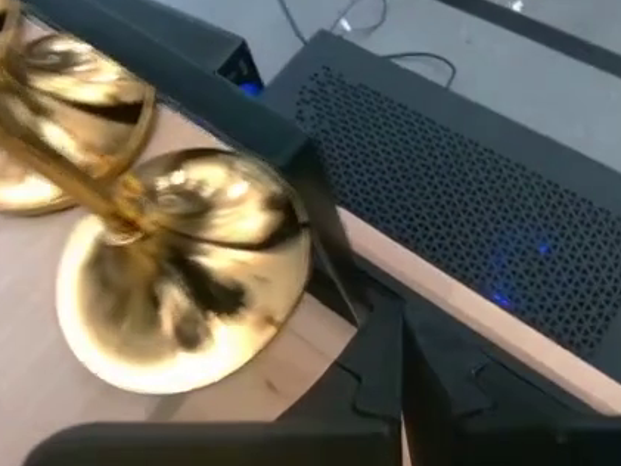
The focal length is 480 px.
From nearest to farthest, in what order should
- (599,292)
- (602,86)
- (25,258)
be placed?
(25,258) → (599,292) → (602,86)

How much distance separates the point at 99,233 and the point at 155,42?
2.10 inches

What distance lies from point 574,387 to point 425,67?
126.8cm

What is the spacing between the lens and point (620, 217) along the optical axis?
41.3cm

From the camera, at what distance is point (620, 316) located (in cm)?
38.2

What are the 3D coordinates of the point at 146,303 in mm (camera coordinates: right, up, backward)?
(-41, -18, -123)

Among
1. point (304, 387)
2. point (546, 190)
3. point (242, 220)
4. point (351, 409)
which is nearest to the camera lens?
point (351, 409)

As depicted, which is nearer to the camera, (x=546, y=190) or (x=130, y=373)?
(x=130, y=373)

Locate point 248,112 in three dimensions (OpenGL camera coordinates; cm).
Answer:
(-1.3, 2.6, -10.7)

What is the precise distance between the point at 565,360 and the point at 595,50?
52.52 inches

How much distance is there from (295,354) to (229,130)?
7.21 inches

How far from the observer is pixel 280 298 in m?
0.117

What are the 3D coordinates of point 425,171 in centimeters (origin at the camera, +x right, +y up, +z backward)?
(11.7, 6.2, -47.5)

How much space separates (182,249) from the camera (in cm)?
12.3

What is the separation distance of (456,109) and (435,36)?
1016 millimetres

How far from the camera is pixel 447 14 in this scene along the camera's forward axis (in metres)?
1.403

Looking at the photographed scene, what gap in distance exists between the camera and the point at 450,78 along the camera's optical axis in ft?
4.303

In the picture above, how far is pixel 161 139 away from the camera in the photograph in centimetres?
15.0

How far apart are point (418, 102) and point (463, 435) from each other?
19.21 inches

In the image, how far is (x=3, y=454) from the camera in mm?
122

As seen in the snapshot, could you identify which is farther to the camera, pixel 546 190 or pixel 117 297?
pixel 546 190

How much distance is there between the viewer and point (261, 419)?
257mm

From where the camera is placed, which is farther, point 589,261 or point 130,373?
point 589,261
